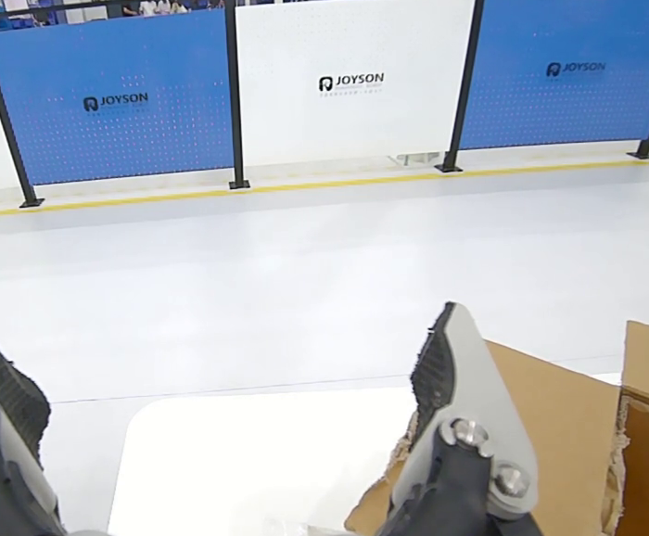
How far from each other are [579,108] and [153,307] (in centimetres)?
301.8

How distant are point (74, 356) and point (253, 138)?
184.1 cm

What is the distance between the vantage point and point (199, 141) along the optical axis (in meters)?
2.723

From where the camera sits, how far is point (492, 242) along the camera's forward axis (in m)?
2.401

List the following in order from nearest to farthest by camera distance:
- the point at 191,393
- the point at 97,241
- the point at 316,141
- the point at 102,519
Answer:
the point at 102,519 < the point at 191,393 < the point at 97,241 < the point at 316,141

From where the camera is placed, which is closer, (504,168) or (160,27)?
(160,27)

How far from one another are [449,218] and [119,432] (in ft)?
6.705

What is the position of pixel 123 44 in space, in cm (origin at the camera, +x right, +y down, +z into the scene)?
(-110.6, -127.7, 233.4)

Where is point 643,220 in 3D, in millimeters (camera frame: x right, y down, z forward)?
(1670, -251, 2733)

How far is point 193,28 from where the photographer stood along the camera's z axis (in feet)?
7.888

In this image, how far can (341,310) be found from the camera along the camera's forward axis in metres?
1.802

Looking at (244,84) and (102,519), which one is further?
(244,84)

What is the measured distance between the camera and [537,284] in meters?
2.084

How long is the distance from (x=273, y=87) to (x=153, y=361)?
189.3 centimetres

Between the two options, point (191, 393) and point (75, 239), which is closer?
point (191, 393)

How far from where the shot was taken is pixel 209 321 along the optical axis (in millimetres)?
1658

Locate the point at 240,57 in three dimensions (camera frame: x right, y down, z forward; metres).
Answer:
(-0.471, -1.218, 2.543)

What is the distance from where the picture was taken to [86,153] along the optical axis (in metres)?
2.531

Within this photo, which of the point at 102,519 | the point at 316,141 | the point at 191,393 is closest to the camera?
the point at 102,519

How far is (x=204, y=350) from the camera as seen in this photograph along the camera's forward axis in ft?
4.976

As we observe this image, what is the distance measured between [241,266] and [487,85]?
2.013 metres

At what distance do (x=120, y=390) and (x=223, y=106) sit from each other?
193.4 cm

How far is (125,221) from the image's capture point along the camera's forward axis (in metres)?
2.375
